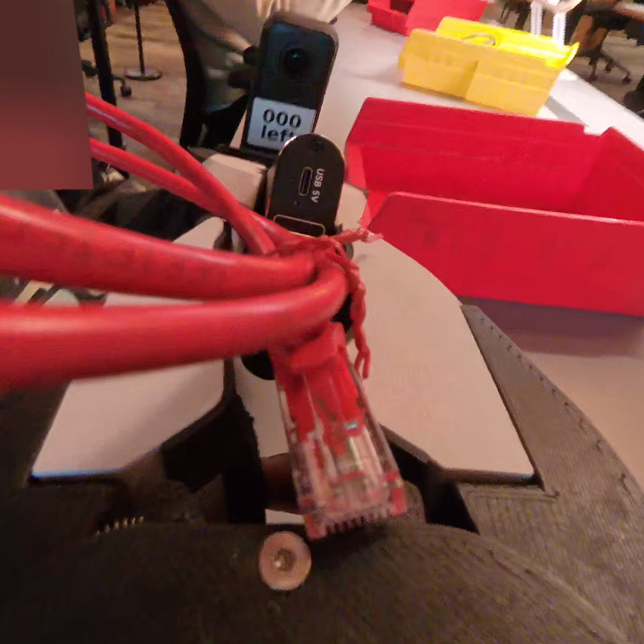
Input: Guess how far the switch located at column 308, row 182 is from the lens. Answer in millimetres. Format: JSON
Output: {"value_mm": 142}
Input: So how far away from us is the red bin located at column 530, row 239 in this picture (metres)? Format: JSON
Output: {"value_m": 0.353}
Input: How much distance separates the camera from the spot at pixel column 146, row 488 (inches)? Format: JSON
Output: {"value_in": 2.6}
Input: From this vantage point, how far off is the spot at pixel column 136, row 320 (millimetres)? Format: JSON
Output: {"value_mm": 44}
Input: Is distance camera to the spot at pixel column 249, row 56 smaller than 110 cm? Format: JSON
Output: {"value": true}
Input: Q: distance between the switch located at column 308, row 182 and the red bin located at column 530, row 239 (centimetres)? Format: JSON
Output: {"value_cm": 26.7}
